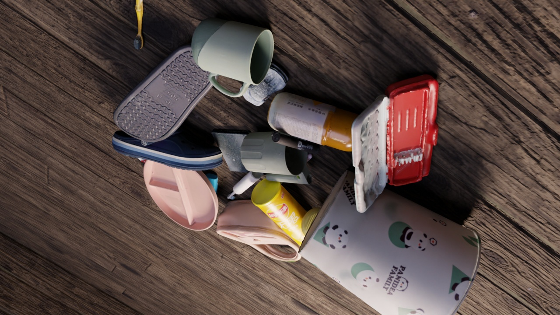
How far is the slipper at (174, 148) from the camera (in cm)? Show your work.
Edge pixels: (113, 147), (219, 147)
Physical size across the line of sight: about 23.0 cm
Apparent size = 219 - 113 = 106 px
Focal length: about 400 px
Depth = focal length * physical size / apparent size = 400 * 23.0 / 106 = 86.8 cm
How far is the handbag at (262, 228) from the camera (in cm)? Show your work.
Edge pixels: (218, 218), (300, 255)
Physical size across the line of sight: about 23.5 cm
Apparent size = sqrt((300 - 218)^2 + (255 - 218)^2) = 90 px
Depth = focal length * physical size / apparent size = 400 * 23.5 / 90 = 104.4 cm
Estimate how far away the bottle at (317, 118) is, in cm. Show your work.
Edge pixels: (268, 109), (351, 133)
Physical size across the line of sight: about 14.3 cm
Apparent size = sqrt((351 - 268)^2 + (133 - 109)^2) = 86 px
Depth = focal length * physical size / apparent size = 400 * 14.3 / 86 = 66.5 cm
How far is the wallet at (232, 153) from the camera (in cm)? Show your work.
Edge pixels: (230, 130), (230, 171)
Physical size across the line of sight: about 8.8 cm
Apparent size = 171 - 130 = 41 px
Depth = focal length * physical size / apparent size = 400 * 8.8 / 41 = 85.9 cm
